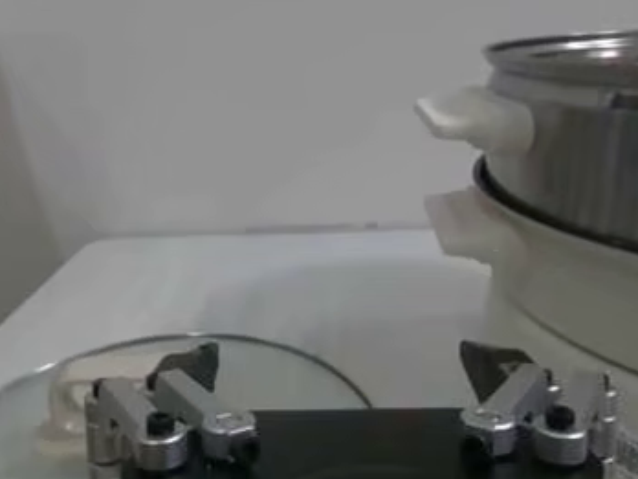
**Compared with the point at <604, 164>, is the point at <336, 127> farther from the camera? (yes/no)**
Yes.

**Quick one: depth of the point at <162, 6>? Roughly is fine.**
24 inches.

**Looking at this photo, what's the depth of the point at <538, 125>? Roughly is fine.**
10 inches.

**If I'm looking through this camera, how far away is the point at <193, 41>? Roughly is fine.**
25 inches.

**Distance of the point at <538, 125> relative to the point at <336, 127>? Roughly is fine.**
16 inches.

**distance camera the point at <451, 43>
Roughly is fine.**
24 inches.

